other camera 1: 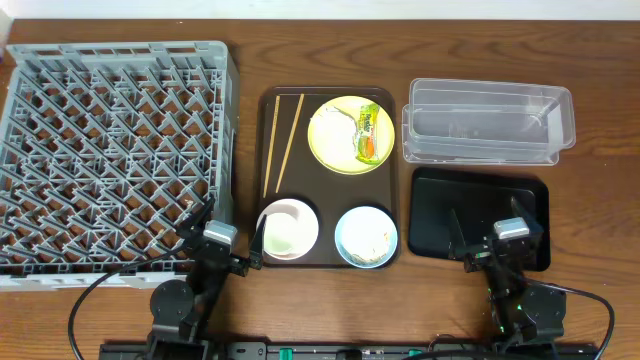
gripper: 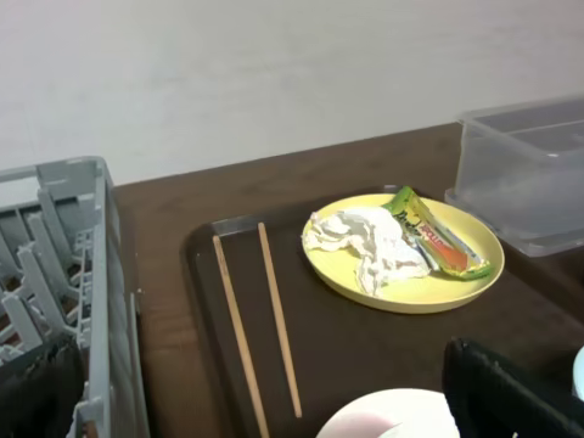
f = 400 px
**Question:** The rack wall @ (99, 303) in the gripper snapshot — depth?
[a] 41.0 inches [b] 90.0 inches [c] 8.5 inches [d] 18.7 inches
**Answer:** [c]

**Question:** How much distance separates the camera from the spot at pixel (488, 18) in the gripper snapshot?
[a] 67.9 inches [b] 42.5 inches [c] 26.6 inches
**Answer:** [c]

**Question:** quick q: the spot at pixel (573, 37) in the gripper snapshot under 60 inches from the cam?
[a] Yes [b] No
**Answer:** [a]

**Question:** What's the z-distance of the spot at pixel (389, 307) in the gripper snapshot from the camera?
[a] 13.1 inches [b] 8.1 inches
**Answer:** [a]

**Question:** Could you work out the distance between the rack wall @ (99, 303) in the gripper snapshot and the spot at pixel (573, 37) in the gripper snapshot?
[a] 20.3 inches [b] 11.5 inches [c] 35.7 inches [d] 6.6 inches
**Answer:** [c]

